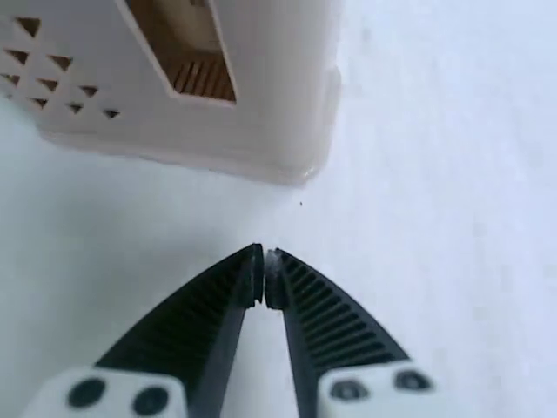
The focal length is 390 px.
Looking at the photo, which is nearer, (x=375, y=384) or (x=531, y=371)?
(x=375, y=384)

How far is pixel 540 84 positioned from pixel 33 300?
25.7 centimetres

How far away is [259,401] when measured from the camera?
154 millimetres

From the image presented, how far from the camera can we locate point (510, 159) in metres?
0.180

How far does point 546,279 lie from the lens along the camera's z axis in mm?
162

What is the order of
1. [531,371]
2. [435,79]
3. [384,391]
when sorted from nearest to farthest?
[384,391] → [531,371] → [435,79]

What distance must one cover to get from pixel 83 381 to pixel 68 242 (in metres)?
0.125

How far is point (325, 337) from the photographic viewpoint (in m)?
0.094

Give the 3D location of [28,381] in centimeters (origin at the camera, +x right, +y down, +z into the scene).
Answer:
(-10.2, 7.4, 16.4)

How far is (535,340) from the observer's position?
0.507ft

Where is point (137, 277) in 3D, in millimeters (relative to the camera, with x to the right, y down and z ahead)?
(-60, 33, 175)

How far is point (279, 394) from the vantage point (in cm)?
15.4

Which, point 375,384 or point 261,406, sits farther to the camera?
point 261,406

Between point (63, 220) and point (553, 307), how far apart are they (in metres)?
0.215

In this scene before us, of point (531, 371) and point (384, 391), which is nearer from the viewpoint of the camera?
point (384, 391)

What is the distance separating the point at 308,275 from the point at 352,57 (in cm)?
13.4

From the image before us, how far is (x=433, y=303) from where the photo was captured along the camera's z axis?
6.37 inches

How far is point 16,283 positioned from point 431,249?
0.184 meters

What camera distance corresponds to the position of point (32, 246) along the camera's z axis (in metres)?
0.184

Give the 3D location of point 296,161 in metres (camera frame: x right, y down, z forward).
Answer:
(0.010, -0.019, 0.178)

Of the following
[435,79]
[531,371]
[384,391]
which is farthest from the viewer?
[435,79]

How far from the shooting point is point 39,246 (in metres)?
0.184
